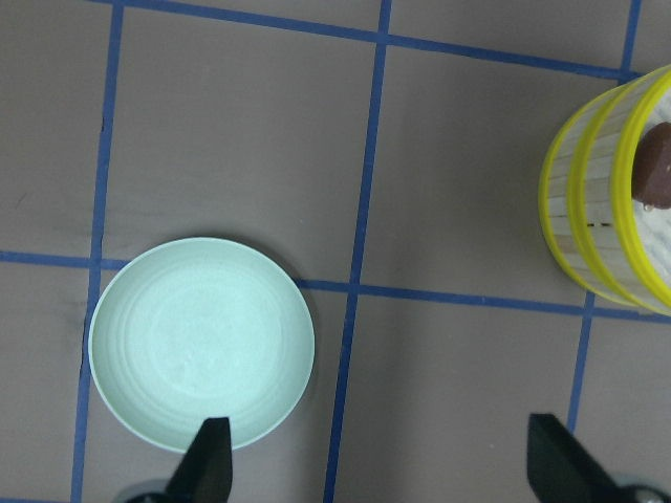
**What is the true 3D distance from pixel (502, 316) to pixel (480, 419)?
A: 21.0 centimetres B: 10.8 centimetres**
B

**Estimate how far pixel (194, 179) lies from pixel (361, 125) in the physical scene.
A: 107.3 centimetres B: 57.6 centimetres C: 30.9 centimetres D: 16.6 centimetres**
D

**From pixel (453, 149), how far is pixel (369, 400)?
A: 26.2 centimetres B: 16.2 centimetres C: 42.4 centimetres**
A

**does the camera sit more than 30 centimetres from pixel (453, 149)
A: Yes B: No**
A

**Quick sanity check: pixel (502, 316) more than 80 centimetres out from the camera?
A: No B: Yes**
A

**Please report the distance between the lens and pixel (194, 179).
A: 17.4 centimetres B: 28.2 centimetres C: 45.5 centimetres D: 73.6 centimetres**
C

